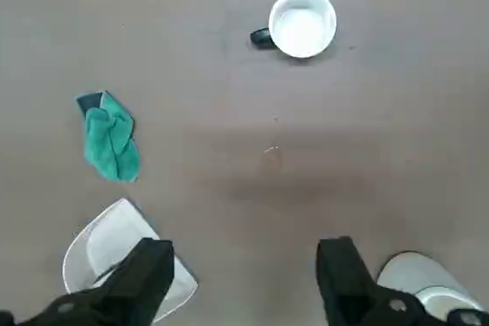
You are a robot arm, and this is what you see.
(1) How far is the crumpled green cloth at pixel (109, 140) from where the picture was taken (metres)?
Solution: Roughly 0.565 metres.
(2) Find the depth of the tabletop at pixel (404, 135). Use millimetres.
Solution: 584 millimetres or so.
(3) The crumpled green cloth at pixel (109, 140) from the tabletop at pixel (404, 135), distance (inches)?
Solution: Around 19.9 inches, point to point.
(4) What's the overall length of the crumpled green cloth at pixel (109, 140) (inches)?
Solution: 6.1 inches end to end.
